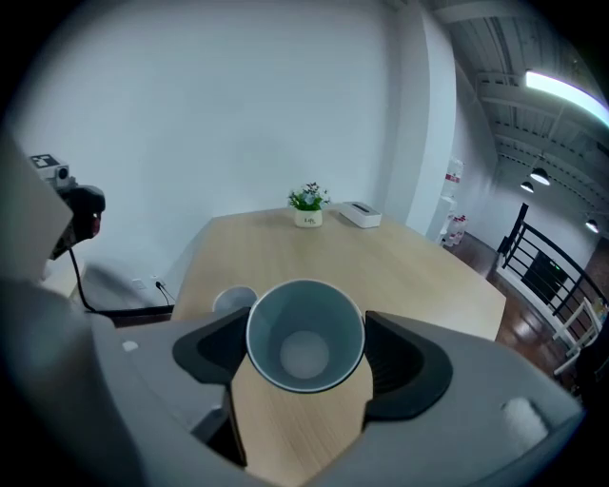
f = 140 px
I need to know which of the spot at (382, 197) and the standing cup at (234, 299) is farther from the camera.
I think the spot at (382, 197).
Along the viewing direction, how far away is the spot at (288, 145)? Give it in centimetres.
It's roughly 64.3 centimetres from the lens.
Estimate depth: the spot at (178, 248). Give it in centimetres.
About 72.0 centimetres.
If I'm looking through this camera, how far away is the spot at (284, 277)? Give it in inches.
Roughly 14.5 inches.
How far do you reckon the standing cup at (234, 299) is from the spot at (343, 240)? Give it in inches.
Somewhere around 16.8 inches.
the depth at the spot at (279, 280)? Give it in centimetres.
It's 35.9 centimetres away.
